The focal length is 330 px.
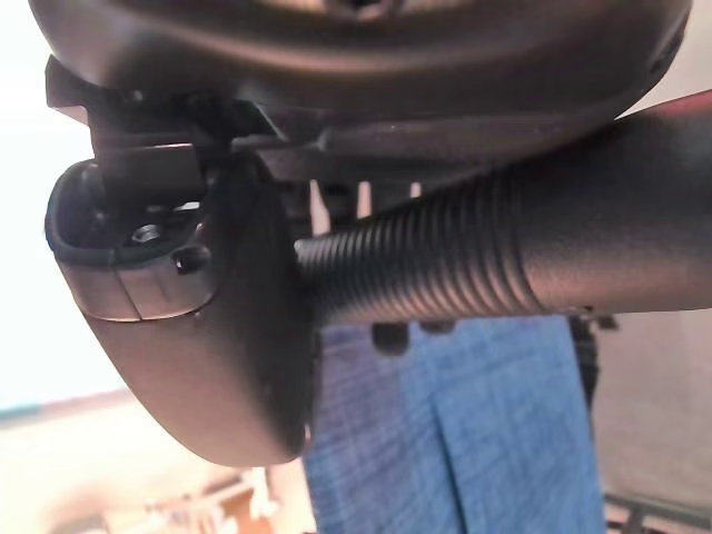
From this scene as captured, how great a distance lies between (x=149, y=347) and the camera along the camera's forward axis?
0.229 feet

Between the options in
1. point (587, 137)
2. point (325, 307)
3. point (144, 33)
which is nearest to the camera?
point (144, 33)

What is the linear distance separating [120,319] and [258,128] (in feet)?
0.150

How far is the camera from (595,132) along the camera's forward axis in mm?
63

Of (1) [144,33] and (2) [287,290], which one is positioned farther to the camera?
(2) [287,290]

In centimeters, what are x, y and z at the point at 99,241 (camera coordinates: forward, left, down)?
(6.3, 4.8, -0.7)

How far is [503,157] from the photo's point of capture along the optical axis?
0.064 m

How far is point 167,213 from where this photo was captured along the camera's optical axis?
63 millimetres

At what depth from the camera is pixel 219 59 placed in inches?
1.80

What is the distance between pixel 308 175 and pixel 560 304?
6.3 cm

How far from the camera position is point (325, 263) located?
9.1 cm

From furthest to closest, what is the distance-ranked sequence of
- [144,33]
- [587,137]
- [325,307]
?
[325,307] → [587,137] → [144,33]

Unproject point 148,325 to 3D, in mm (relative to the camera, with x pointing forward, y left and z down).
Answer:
(66, 41, 9)

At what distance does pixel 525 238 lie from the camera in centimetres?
6.6

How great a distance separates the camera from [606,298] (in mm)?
66

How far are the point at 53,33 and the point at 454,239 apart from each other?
7.2 cm

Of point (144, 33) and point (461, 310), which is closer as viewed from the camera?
point (144, 33)

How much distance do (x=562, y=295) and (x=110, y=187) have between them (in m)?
0.088

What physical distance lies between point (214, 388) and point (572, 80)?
0.090m

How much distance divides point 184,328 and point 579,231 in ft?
0.253

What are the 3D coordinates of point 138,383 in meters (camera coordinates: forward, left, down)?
(0.078, 0.050, 0.024)

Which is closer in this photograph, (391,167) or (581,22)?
(581,22)

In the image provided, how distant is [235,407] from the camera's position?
84 mm
